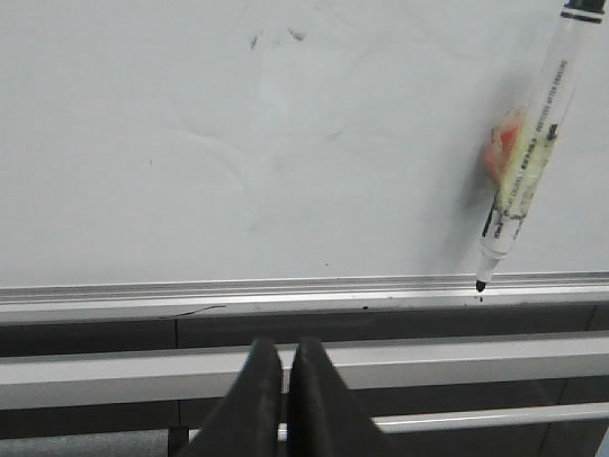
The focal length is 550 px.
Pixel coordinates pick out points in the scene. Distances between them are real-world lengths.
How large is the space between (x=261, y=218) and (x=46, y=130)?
0.331 feet

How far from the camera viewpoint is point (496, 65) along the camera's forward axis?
249 millimetres

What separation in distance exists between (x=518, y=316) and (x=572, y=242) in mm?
51

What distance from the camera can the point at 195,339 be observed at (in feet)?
0.968

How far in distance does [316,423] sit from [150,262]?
202 mm

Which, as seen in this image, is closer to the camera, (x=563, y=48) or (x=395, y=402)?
(x=563, y=48)

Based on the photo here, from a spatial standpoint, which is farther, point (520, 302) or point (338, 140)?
point (520, 302)

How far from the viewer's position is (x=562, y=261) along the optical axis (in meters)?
0.310

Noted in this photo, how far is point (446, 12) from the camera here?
23.3 cm

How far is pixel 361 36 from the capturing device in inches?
9.10

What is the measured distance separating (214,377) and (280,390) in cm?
22.0

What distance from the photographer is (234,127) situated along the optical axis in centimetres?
24.1

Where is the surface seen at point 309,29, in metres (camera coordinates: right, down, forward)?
(0.002, -0.081, 0.226)

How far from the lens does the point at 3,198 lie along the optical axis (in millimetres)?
241

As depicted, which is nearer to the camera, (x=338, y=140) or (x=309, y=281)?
(x=338, y=140)

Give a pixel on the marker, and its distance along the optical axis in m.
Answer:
(535,130), 0.241 m

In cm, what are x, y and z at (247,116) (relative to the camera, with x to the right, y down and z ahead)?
(-2.5, -4.9, 24.0)

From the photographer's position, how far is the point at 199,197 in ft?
0.837
